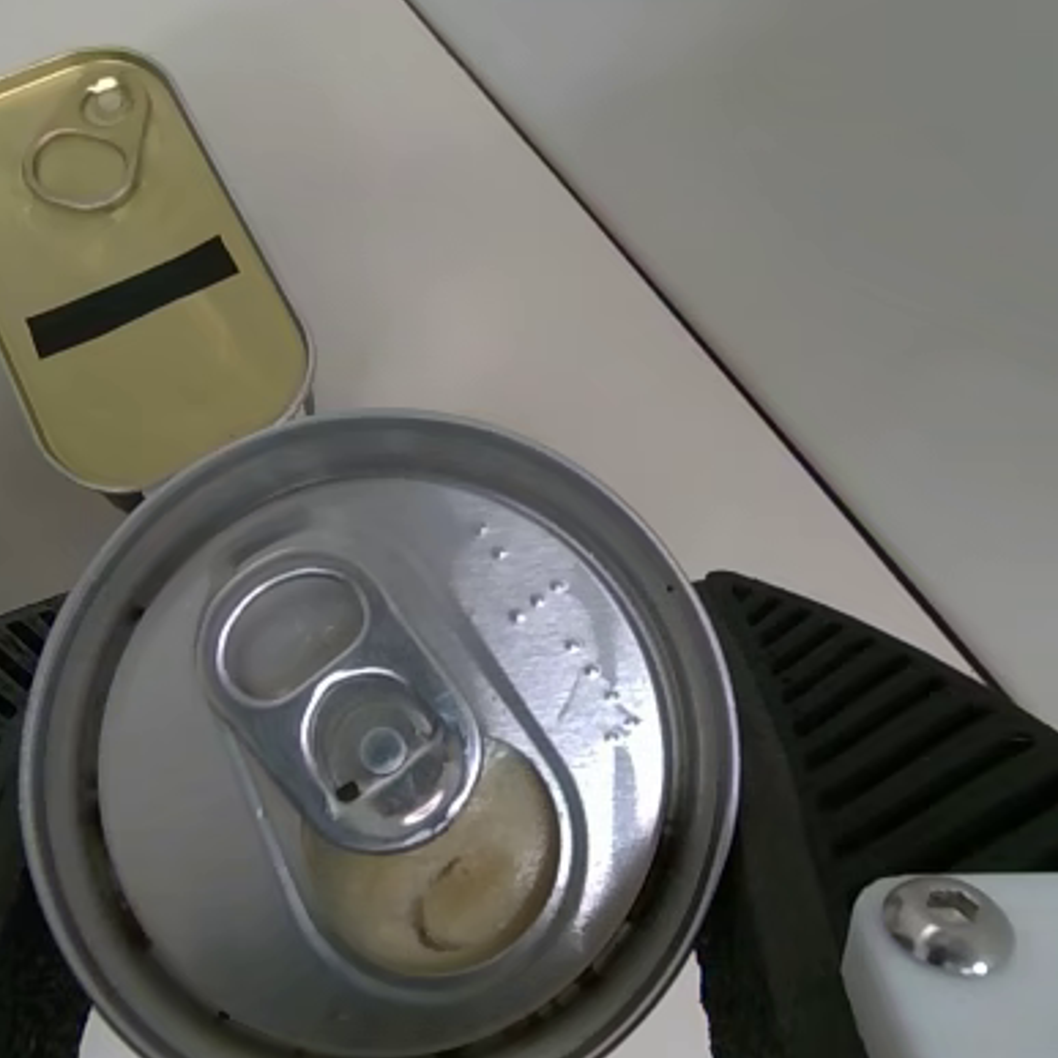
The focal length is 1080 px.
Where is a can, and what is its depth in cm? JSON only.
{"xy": [378, 769], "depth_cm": 8.3}
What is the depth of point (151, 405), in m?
0.208
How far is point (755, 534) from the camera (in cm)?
25.7
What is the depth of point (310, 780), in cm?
8.3
